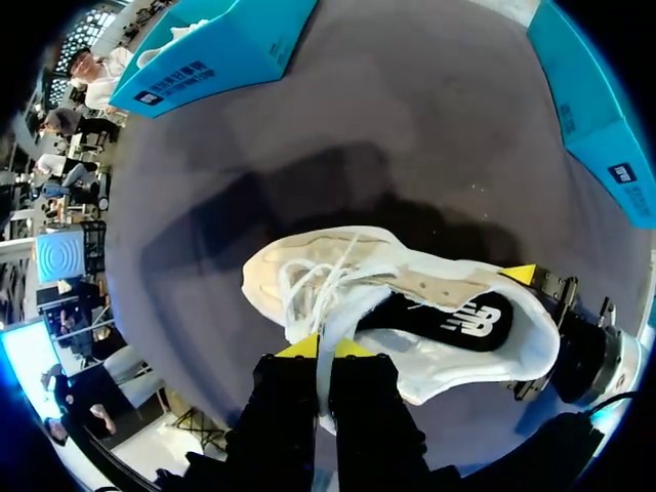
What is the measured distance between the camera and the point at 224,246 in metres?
0.261

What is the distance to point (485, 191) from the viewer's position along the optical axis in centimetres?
17.6

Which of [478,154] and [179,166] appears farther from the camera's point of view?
[179,166]

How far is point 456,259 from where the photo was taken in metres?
0.192

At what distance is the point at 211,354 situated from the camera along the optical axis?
0.963 feet

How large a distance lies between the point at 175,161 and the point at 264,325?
12.03 inches

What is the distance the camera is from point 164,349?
0.343 meters

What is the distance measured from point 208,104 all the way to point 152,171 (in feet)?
0.592

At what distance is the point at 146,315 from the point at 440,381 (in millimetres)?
548

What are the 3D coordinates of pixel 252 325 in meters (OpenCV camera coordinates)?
(-0.097, 0.097, 0.261)

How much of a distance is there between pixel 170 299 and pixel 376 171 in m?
0.386

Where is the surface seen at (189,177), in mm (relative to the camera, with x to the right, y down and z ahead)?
(-212, -113, 272)

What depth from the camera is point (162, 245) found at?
0.303 meters

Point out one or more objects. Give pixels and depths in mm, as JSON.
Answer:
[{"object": "pale shoe", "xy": [276, 283], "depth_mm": 171}, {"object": "dark worktop", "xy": [410, 104], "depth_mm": 186}]

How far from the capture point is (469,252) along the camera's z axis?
0.187 m

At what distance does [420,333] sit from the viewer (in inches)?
6.48

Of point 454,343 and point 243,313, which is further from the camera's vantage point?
point 243,313

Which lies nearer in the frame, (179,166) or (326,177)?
(326,177)
